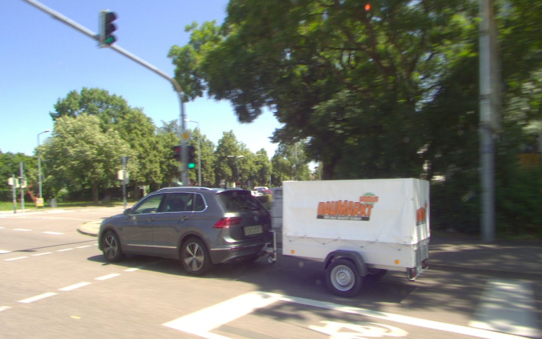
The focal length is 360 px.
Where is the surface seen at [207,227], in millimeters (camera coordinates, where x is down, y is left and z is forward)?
(1000, 1145, 6450)

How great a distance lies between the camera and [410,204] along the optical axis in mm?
4930

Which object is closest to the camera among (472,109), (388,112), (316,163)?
(472,109)

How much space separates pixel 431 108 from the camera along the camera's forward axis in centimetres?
1235

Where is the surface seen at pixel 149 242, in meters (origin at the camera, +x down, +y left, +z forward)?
(1.45, 2.51, 7.36)

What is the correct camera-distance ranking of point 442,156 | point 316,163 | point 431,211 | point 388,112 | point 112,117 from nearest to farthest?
point 431,211 < point 442,156 < point 388,112 < point 316,163 < point 112,117

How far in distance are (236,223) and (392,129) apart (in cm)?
730

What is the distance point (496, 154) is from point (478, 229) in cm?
208

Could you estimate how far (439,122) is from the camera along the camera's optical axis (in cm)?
1084

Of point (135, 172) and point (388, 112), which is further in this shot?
point (135, 172)

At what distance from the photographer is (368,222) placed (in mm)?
5247

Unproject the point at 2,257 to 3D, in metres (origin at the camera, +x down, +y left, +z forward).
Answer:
(2.11, 6.71, 8.90)

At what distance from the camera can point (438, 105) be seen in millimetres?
10505

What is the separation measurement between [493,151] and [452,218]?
221cm

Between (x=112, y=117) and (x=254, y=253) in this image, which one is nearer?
(x=254, y=253)

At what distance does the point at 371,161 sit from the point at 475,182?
3101 mm

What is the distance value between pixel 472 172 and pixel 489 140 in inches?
49.6

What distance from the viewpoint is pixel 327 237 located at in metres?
5.54

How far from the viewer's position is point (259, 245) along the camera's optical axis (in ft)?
21.2

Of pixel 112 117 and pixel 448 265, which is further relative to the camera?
pixel 112 117

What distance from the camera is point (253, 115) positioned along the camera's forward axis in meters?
12.8

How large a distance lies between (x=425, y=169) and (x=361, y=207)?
767 cm

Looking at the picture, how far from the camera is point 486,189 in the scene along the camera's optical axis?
9.14 metres
